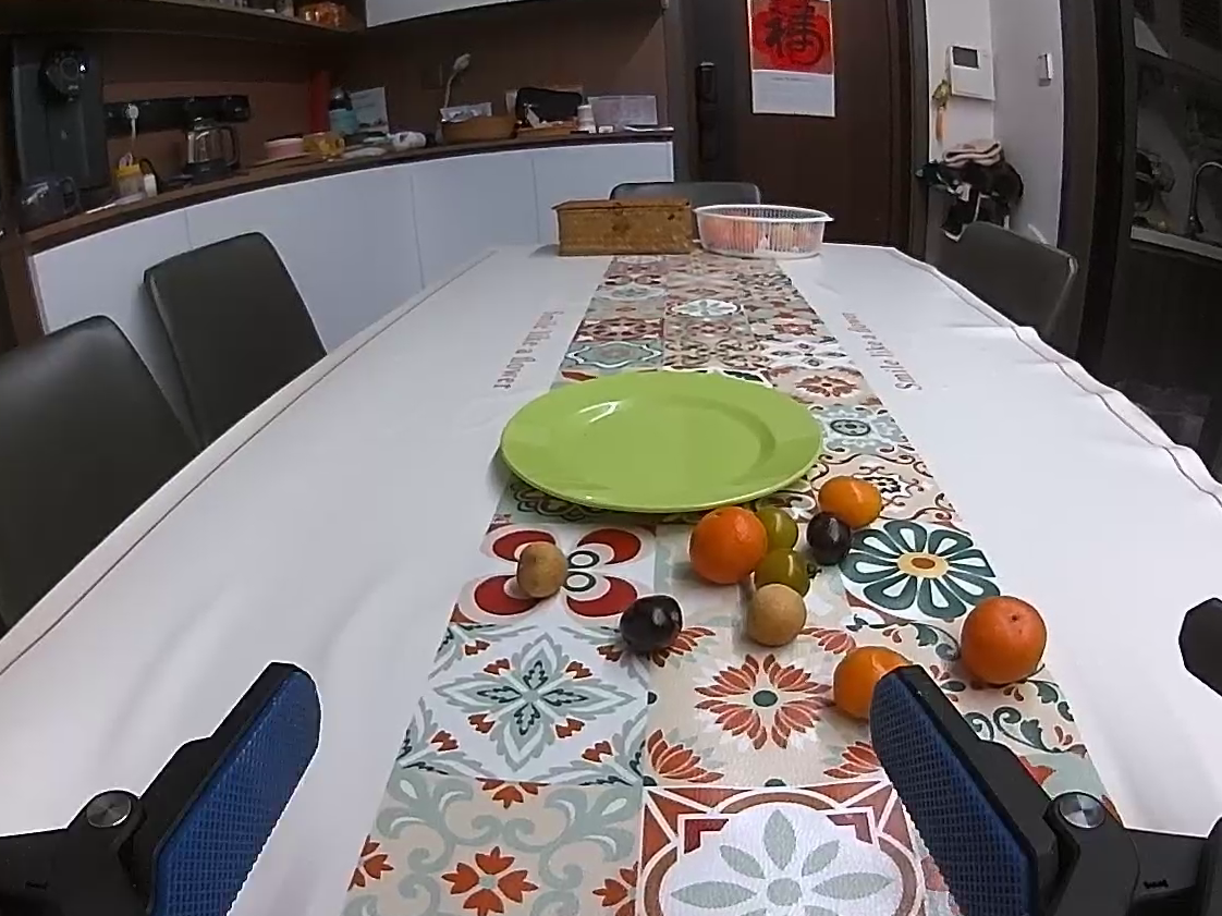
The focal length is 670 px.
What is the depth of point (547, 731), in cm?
25.6
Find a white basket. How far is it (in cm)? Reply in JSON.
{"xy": [750, 232], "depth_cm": 113.2}
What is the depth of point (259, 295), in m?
1.155
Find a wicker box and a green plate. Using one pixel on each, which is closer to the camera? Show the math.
Wicker box: at (593, 228), depth ≈ 118.8 cm
Green plate: at (659, 443), depth ≈ 46.9 cm
Depths: 46.9 < 118.8
Closer: green plate
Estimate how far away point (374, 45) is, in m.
2.053
